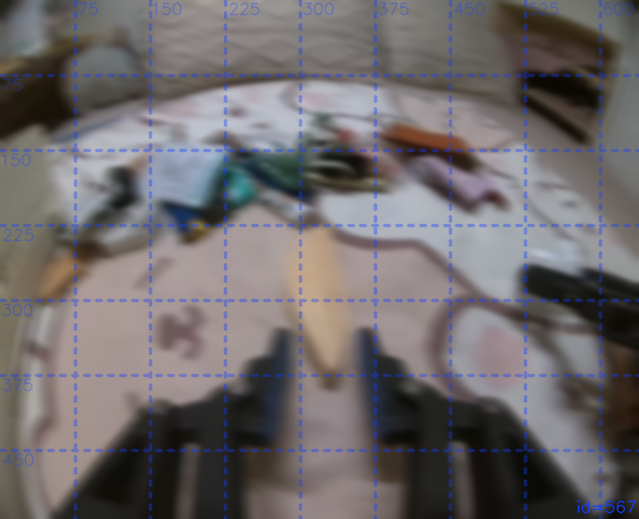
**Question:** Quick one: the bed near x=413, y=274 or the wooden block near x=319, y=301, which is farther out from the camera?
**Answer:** The bed, I'd say.

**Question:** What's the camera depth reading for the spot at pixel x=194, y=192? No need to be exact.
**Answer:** About 0.20 m from the camera.

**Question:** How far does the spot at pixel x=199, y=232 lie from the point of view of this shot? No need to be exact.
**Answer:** Around 0.19 m.

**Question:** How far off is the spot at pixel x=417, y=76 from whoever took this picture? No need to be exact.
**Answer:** Close to 0.67 m.

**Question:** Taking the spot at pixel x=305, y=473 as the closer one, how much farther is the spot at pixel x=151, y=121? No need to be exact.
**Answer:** Around 0.24 m, I think.

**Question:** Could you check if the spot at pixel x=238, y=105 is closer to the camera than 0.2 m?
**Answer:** No

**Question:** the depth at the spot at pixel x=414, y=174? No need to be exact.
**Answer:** About 0.26 m.

